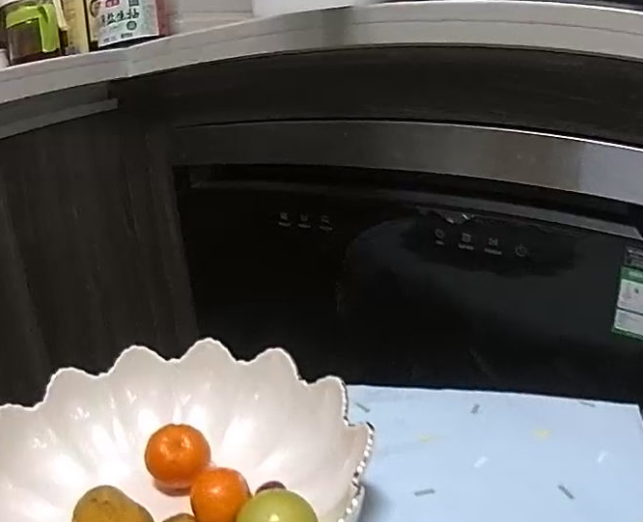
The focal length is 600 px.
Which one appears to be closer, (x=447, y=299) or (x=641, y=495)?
(x=641, y=495)

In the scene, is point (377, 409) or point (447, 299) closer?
point (377, 409)

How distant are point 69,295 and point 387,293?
0.381 meters

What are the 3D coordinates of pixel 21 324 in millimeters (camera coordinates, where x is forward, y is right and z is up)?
(633, -348, -56)

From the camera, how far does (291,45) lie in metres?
0.571

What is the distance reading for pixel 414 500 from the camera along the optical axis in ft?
1.229

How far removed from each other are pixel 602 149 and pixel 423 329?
10.78 inches

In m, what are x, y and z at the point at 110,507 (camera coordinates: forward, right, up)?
(0.325, -0.131, -0.145)

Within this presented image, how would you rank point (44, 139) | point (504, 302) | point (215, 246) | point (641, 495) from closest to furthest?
point (641, 495), point (504, 302), point (44, 139), point (215, 246)

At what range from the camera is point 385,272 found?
63.2 centimetres

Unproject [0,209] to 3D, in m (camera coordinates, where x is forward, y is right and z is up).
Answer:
(0.596, -0.349, 0.079)

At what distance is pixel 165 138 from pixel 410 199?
33.7 cm

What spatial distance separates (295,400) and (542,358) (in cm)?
27.6

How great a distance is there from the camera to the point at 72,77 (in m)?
0.634

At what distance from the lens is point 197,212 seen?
0.752m

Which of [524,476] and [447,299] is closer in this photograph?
[524,476]

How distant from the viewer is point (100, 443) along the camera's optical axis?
421 millimetres

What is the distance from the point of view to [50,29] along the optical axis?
802 millimetres

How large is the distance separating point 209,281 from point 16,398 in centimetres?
29.1

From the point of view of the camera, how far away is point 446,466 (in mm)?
407

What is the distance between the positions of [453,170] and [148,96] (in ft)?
1.327

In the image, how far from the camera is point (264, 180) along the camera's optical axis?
2.247ft

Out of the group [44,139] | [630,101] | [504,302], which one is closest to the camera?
[630,101]
